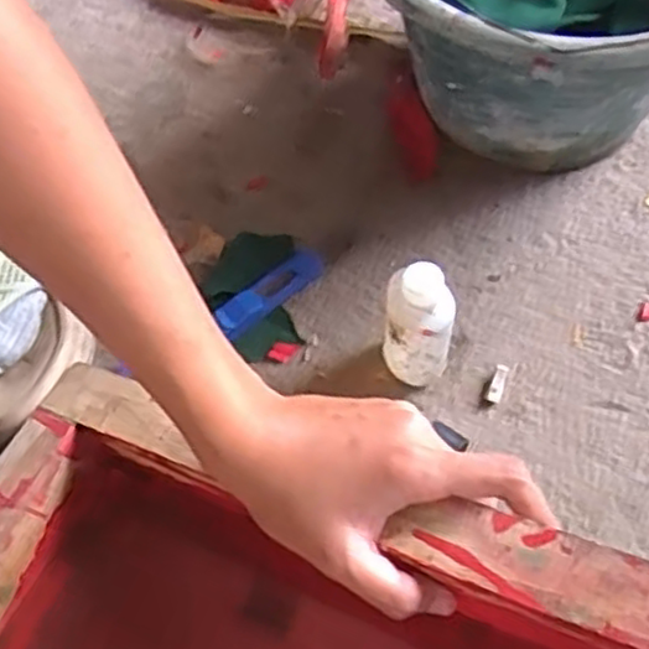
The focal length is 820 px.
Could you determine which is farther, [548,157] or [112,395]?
[548,157]

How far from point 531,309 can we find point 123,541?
262 mm

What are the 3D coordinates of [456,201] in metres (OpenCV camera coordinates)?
(0.087, -0.082, 0.531)

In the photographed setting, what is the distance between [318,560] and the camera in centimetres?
31.8

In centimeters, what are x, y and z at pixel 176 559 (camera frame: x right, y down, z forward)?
(-7.0, 11.1, 40.3)

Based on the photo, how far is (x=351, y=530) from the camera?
0.314 metres

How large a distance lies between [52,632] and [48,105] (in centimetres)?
26.5

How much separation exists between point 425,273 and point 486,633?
16.2cm

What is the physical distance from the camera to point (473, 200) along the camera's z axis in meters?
0.530

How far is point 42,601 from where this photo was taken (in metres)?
0.413

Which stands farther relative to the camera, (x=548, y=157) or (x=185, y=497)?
(x=548, y=157)

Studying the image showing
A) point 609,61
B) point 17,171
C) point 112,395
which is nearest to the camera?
point 17,171

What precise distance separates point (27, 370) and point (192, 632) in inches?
6.97

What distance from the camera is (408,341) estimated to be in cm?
41.8

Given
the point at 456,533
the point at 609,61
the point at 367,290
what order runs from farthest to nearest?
1. the point at 367,290
2. the point at 609,61
3. the point at 456,533

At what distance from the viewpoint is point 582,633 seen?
28.5cm

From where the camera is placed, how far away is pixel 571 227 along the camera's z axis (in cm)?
51.1

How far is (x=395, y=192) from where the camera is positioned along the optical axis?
0.538 m

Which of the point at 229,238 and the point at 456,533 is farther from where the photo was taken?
the point at 229,238

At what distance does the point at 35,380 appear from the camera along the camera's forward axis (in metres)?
0.456

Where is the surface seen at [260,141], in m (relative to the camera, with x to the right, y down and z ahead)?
(-0.044, -0.129, 0.570)

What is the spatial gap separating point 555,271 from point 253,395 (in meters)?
0.239

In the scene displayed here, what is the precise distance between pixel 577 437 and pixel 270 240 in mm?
220
